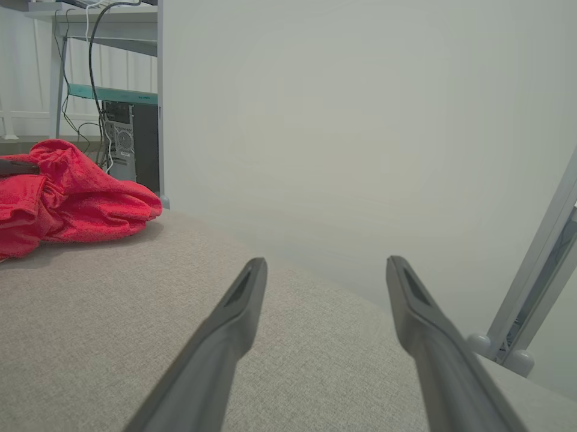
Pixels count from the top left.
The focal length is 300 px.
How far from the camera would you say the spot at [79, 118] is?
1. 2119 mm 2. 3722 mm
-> 1.
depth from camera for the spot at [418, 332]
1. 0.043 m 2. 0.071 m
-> 2.
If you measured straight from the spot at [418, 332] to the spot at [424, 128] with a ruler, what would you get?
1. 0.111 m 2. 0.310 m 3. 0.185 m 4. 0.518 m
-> 4.
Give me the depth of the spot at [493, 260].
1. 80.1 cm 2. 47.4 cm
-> 2.
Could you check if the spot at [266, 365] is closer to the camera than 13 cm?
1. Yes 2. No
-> 2.
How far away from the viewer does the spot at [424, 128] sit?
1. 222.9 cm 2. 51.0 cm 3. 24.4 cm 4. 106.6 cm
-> 2.
